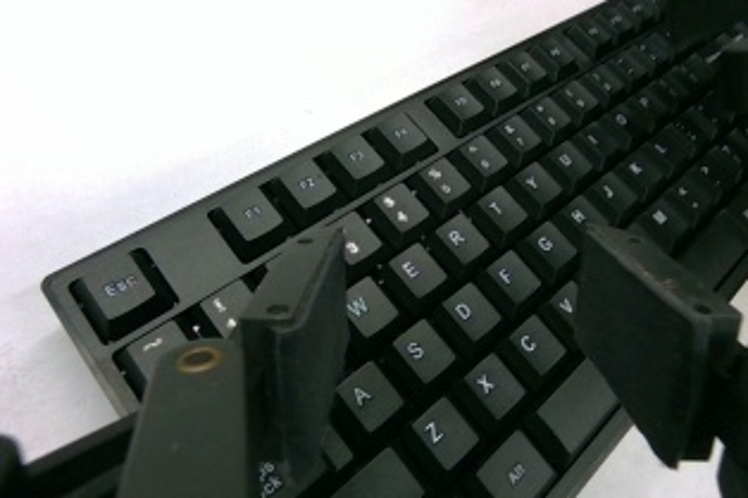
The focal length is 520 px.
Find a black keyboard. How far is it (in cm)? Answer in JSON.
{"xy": [577, 134], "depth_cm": 19.5}
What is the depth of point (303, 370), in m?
0.075
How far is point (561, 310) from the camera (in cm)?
15.6
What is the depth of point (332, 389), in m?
0.093
